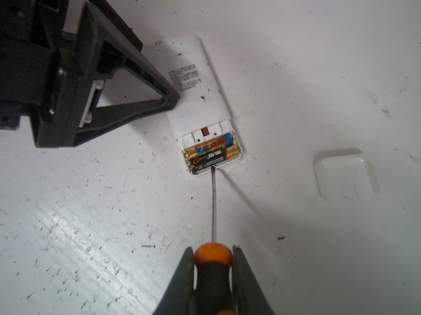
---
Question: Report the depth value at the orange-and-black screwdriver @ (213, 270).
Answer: Roughly 7.9 centimeters

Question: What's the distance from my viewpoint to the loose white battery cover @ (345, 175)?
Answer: Roughly 17.1 centimeters

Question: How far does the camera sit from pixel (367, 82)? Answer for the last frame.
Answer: Roughly 19.8 centimeters

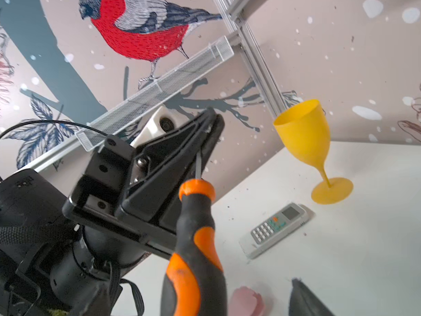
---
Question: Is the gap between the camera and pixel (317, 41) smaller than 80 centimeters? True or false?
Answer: True

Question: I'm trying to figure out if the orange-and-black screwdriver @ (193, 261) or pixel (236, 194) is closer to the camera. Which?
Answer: The orange-and-black screwdriver @ (193, 261)

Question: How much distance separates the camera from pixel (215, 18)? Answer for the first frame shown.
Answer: Roughly 19.7 centimeters

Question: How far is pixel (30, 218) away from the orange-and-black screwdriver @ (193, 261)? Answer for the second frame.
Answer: Roughly 16.7 centimeters

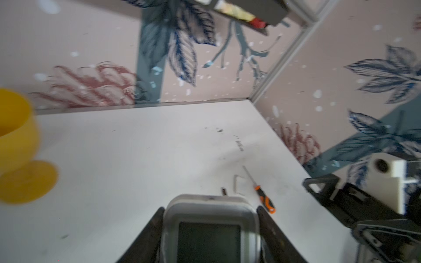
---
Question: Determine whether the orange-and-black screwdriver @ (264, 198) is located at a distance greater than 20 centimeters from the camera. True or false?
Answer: True

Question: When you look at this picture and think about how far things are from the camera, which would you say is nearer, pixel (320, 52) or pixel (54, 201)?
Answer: Pixel (54, 201)

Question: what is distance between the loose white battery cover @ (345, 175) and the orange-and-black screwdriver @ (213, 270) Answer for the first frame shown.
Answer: Roughly 16.2 centimeters

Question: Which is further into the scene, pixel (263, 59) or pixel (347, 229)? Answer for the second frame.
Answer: Pixel (263, 59)

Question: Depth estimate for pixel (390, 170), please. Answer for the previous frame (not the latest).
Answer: Roughly 42.2 centimeters

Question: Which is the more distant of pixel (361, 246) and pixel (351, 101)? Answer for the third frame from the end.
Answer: Pixel (351, 101)

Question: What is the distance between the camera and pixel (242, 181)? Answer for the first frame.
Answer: Roughly 16.2 centimeters

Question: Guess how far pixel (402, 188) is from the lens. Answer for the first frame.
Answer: Roughly 17.5 centimeters

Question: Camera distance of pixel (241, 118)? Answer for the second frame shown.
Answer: Roughly 77.1 centimeters

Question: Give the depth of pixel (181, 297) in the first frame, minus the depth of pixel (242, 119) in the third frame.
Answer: -62.9 centimeters

